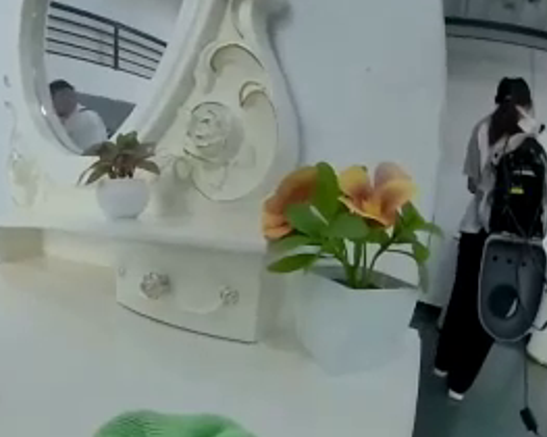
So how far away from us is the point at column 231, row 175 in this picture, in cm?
37 cm

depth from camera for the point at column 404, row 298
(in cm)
21 cm

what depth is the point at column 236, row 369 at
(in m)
0.21 m

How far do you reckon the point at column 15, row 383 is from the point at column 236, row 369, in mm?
163 mm

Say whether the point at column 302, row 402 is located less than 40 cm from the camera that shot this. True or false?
True

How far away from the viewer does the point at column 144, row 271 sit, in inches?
11 in

